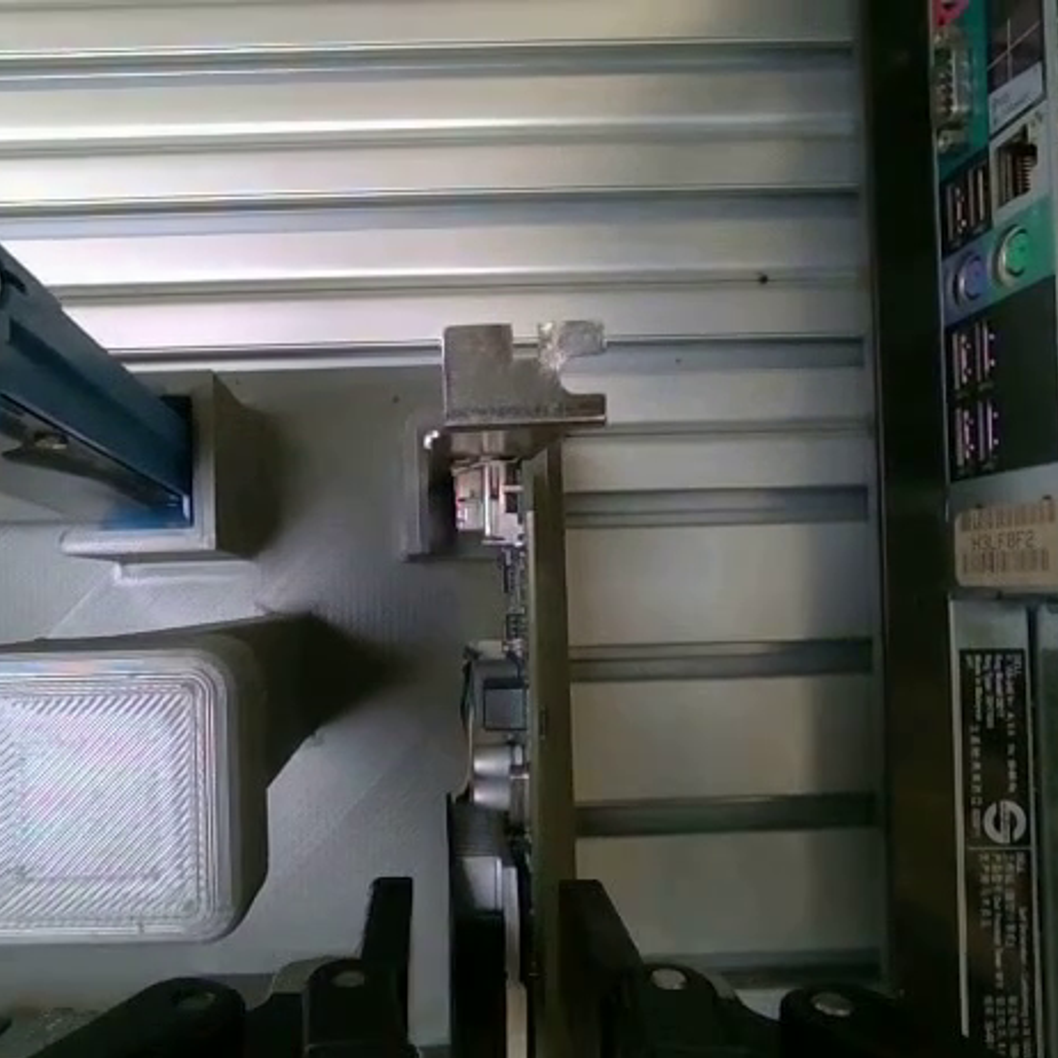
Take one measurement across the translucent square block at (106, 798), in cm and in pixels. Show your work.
Actual size ≈ 2.7 cm
Endpoints: (104, 652), (108, 939)
Apparent size = sqrt((108 - 104)^2 + (939 - 652)^2) = 287 px
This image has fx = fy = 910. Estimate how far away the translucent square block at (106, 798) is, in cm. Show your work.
Depth = focal length * actual size / apparent size = 910 * 2.7 / 287 = 8.6 cm
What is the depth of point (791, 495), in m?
0.233
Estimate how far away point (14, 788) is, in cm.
8.3
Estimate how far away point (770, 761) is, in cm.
23.0
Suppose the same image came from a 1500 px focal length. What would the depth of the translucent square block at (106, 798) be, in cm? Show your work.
Depth = focal length * actual size / apparent size = 1500 * 2.7 / 287 = 14.1 cm
